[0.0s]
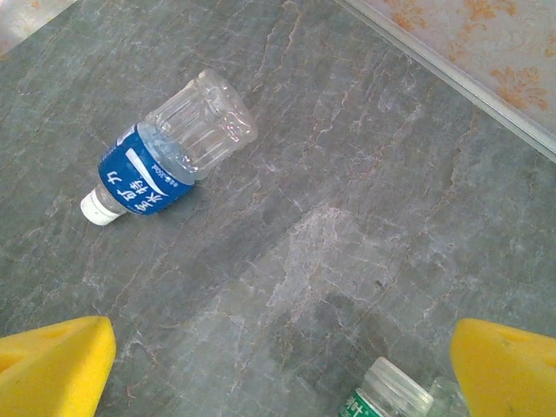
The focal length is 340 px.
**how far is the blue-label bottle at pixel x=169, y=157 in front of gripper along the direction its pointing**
Approximately 0.18 metres

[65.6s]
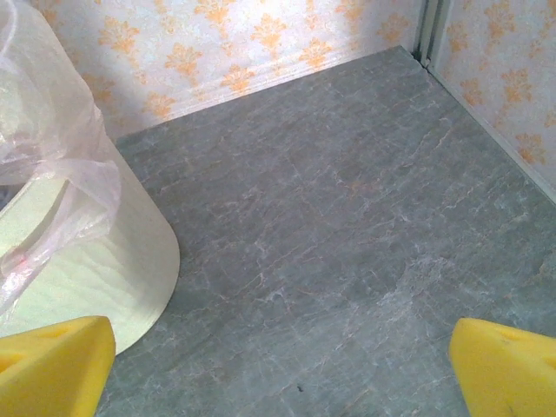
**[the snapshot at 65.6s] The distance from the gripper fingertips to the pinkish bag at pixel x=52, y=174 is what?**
Approximately 0.20 metres

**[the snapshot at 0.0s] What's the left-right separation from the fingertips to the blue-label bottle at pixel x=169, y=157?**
Left 0.08 metres

